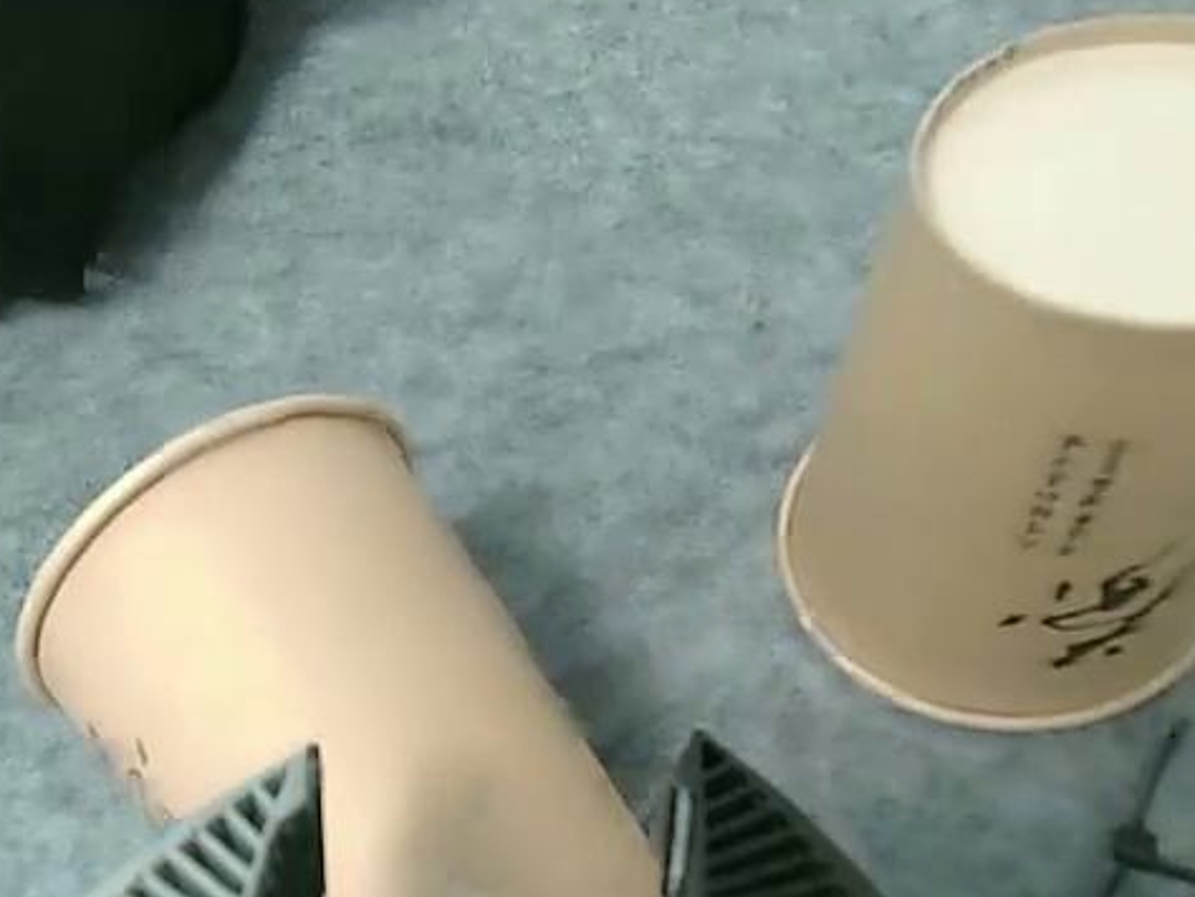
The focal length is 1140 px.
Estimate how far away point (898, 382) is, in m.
0.16
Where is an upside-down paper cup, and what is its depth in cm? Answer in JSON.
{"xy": [1052, 372], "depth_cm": 13.7}
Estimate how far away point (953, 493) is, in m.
0.16
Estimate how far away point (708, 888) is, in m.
0.10
